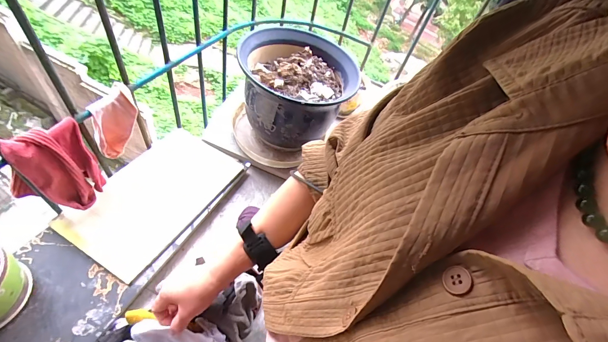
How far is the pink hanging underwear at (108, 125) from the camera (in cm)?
55.8
